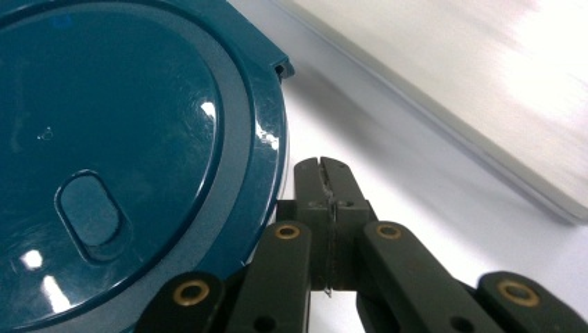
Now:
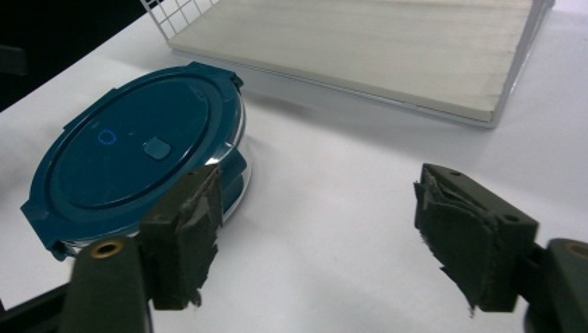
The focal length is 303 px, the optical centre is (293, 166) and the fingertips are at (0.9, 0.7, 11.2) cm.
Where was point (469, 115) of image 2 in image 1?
[558, 202]
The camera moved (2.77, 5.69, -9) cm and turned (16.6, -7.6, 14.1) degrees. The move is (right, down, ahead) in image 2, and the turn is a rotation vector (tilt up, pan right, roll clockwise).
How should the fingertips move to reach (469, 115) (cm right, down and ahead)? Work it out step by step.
In image 1: (558, 202)
Lens distortion: small
With the camera's turn undone = (558, 202) rotated by (-16.6, 7.6, -14.1) degrees = (668, 221)
Shift in x = 668 - 469 = 199 px
Pixels from centre = 668 - 293 = 375 px
Depth = (focal length * move right - pixels from centre * move ahead) / shift = (303 * 2.77 - 375 * (-9)) / 199 = (839.31 - (-3375)) / 199 = 4214.31 / 199 = 21.2 cm
Right of the camera = (x - centre x) * depth / focal length = (469 - 293) * 21.2 / 303 = 12.3 cm
Down from the camera = (y - centre y) * depth / focal length = (115 - 166) * 21.2 / 303 = -3.6 cm
Offset = (right, down, depth) - fingertips = (12.3, -3.6, 21.2) - (0.9, 0.7, 11.2) = (11.4, -4.3, 10.0) cm
Between the fingers? no
